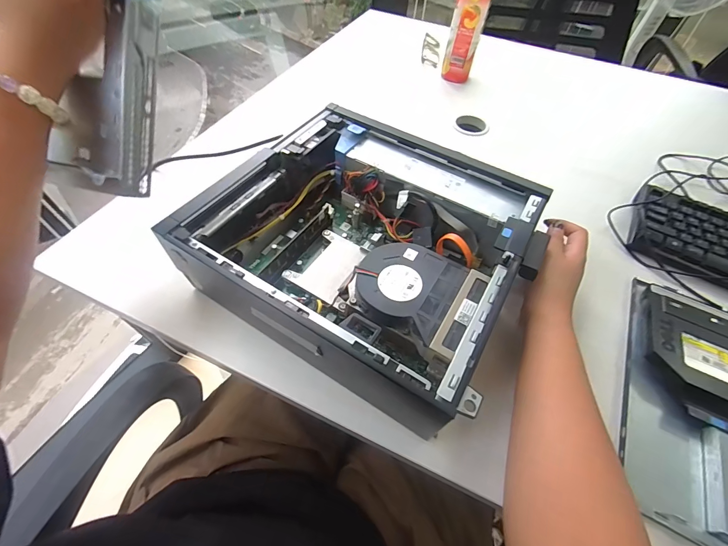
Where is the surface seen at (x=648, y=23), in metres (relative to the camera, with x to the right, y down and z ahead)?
(1.096, -0.961, 1.291)

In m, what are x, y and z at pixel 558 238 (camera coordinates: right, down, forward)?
(0.212, -0.038, 0.365)

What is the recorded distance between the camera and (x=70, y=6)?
24.5cm

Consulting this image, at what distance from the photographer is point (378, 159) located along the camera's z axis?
1.371ft

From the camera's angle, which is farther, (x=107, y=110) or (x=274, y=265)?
(x=274, y=265)

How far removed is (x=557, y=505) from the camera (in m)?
0.24

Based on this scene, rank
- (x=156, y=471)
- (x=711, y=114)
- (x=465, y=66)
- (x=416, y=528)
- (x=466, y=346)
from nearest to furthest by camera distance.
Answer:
(x=466, y=346) < (x=416, y=528) < (x=156, y=471) < (x=465, y=66) < (x=711, y=114)

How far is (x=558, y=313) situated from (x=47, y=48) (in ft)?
1.59

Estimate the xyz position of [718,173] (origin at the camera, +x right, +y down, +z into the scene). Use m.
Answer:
(0.582, -0.164, 0.549)

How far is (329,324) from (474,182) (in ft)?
0.82

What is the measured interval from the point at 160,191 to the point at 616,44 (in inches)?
45.22

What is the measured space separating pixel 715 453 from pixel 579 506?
0.586ft

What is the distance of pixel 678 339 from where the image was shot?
35.5 cm

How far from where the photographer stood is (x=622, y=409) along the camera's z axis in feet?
1.08

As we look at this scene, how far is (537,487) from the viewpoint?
257 mm

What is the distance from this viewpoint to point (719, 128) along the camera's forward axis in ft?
2.58

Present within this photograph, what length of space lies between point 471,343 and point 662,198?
434 mm

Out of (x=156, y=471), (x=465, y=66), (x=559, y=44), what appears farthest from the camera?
(x=559, y=44)

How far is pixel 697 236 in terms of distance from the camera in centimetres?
44.4

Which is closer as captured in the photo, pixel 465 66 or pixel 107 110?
pixel 107 110

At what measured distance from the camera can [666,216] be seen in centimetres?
46.5

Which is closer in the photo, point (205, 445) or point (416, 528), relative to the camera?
point (416, 528)

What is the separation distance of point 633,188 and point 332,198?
1.548ft
